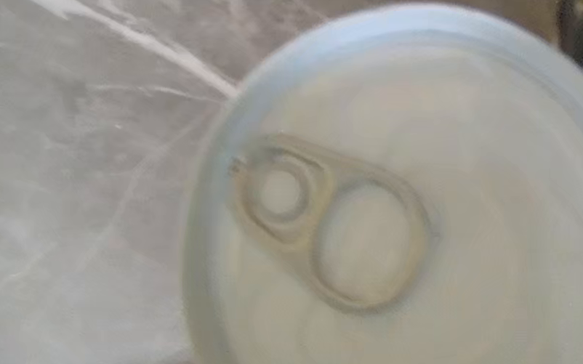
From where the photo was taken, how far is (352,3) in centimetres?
14.1

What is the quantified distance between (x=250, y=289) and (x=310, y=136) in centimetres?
2.5

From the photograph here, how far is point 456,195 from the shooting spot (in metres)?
0.072

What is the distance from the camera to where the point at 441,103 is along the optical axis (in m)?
0.073

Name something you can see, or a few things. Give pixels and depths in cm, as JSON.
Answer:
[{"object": "white-lidded can", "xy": [419, 260], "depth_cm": 7.3}]

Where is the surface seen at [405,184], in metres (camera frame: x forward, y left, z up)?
(0.075, -0.018, 0.000)

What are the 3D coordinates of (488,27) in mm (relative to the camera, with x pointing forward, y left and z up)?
(71, -29, 22)

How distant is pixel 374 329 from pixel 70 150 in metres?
0.120

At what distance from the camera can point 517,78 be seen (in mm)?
70

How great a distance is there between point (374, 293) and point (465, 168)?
0.023 m

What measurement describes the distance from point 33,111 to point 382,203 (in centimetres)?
12.8

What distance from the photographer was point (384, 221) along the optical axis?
76mm

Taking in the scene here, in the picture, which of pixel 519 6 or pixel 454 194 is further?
pixel 519 6

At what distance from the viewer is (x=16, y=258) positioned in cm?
17.1

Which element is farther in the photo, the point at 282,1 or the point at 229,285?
the point at 282,1

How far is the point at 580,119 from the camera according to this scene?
66 millimetres

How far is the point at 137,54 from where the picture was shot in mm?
160

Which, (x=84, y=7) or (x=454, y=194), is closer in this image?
(x=454, y=194)
